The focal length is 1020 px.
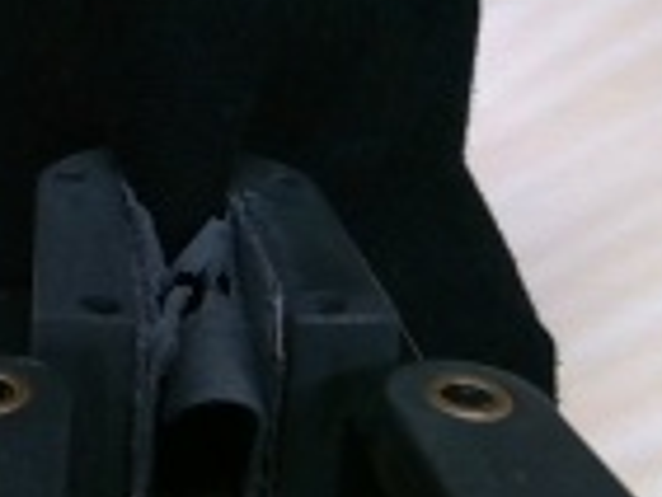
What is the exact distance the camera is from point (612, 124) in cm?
24.5

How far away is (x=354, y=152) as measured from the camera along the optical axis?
116 mm

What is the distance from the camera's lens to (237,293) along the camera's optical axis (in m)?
0.095

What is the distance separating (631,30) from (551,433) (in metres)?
0.198

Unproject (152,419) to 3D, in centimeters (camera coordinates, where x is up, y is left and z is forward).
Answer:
(-1.4, 1.5, 8.6)

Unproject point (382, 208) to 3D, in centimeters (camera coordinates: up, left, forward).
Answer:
(0.5, -0.5, 11.8)

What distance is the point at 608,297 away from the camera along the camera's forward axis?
22.8cm

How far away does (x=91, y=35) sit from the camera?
9.9 centimetres

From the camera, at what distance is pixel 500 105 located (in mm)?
240

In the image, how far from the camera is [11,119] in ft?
0.356

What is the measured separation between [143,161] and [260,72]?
0.61 inches

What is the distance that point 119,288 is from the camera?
0.268 ft

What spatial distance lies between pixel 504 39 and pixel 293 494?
0.181 m

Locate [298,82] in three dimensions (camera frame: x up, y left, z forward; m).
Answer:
(0.018, 0.004, 0.109)

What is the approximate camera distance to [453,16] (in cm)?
12.1

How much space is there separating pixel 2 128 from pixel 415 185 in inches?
1.86
